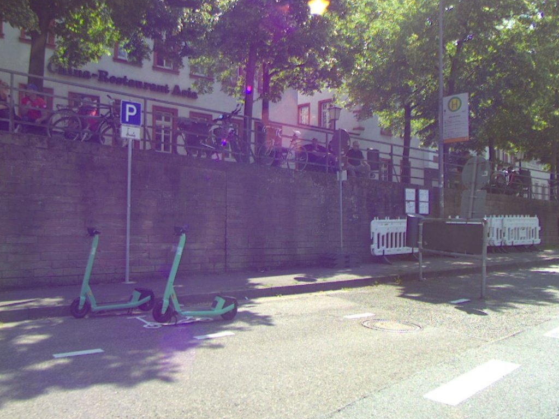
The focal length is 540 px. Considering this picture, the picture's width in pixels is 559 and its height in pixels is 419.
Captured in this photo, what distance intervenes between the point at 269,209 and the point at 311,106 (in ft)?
86.7

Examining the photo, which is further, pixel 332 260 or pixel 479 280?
pixel 332 260

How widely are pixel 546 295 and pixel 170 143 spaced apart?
7110mm

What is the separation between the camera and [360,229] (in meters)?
13.7

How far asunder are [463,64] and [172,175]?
11483 mm

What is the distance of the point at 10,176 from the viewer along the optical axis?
8.05m

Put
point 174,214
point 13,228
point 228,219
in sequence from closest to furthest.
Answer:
point 13,228
point 174,214
point 228,219

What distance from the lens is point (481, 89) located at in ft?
58.3

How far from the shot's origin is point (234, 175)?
36.5ft

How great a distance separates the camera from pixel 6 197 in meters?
8.01

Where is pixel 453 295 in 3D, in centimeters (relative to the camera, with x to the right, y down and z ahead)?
(282, 137, 959)

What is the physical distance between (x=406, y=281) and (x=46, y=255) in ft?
22.7

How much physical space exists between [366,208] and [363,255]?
1103 mm

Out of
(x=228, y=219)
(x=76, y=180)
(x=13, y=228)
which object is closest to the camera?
(x=13, y=228)

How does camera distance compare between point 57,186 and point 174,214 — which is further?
point 174,214

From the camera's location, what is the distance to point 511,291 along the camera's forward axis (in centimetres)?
1037

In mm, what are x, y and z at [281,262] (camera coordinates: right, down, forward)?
(18, 1116, 11976)

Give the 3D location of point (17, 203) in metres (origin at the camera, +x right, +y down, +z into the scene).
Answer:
(-4.16, -0.09, 8.11)

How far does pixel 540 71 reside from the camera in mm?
16352

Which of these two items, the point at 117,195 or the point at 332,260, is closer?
the point at 117,195

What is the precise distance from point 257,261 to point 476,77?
10137mm

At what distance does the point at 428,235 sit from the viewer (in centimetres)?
1157

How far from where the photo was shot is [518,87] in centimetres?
1666
